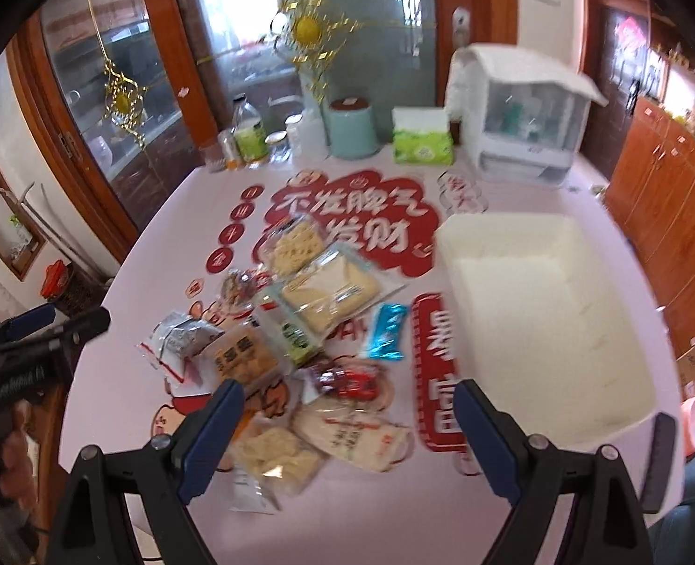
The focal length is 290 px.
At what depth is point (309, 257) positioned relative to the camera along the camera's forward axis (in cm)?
41.0

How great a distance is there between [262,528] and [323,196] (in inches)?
21.13

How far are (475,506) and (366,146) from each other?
2.192 ft

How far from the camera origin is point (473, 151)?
19.44 inches

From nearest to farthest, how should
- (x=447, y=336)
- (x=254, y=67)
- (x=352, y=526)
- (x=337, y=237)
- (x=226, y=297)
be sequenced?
1. (x=352, y=526)
2. (x=447, y=336)
3. (x=226, y=297)
4. (x=337, y=237)
5. (x=254, y=67)

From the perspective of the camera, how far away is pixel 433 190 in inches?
20.18

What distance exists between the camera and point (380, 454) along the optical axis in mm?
247

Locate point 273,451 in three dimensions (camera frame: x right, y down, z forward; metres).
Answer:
(-0.073, 0.163, 0.236)

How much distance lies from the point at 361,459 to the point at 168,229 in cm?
60.5

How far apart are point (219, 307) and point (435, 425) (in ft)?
1.11

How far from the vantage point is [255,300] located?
0.38 meters

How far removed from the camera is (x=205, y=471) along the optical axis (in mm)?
69

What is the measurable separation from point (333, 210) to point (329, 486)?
428 millimetres

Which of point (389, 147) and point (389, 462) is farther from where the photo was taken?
point (389, 147)

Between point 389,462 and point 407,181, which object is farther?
point 407,181

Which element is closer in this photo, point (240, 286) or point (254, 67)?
point (240, 286)

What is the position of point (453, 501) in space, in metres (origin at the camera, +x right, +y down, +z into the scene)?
(0.110, 0.222, 0.214)

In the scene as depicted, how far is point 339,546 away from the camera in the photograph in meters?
0.20

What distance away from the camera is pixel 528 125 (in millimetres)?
411

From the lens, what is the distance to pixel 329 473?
25.0 centimetres

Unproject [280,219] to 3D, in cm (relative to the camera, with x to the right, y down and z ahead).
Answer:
(-12.3, -11.7, 50.6)

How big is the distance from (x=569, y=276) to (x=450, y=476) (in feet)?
1.11

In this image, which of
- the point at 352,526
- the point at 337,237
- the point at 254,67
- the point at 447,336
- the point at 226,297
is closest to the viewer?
the point at 352,526
